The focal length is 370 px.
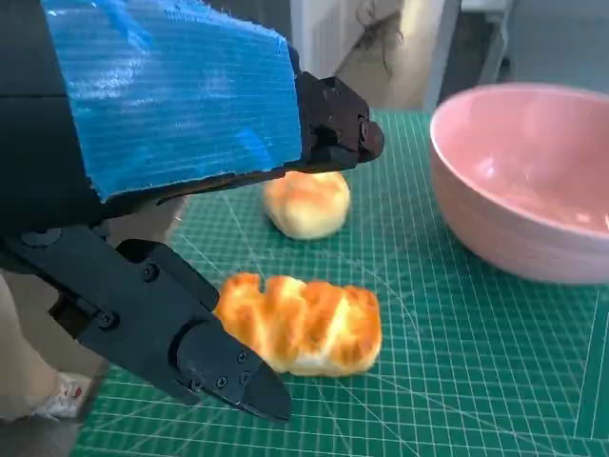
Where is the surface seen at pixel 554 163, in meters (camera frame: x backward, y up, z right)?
(-0.346, 0.063, 0.235)

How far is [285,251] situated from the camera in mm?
321

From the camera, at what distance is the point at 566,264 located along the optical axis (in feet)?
0.716

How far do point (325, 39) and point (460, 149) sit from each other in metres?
1.603

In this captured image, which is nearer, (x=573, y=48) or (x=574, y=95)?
(x=574, y=95)

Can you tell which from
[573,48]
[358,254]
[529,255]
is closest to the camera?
[529,255]

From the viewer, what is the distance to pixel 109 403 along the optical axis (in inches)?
9.21

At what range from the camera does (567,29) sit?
966 millimetres

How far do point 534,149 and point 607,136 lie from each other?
0.179ft

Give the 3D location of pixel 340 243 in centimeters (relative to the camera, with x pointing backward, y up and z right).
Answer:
(-32.6, -1.1, 3.2)

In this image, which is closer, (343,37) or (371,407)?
(371,407)

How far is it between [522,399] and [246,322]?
17.8 cm

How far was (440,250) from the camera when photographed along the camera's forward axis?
0.318 meters

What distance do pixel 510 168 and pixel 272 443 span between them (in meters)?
0.317

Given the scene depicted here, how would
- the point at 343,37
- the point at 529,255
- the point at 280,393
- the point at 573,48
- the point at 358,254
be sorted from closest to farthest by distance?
the point at 280,393 → the point at 529,255 → the point at 358,254 → the point at 573,48 → the point at 343,37

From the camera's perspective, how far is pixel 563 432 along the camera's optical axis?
217 millimetres

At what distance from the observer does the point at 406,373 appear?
24.4 cm

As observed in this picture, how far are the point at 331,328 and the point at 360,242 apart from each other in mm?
122

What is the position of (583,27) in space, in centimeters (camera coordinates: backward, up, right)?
(-94.7, 52.1, 71.7)

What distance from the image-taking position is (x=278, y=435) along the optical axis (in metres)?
0.219

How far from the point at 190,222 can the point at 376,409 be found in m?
0.224

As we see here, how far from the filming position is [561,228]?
0.199m
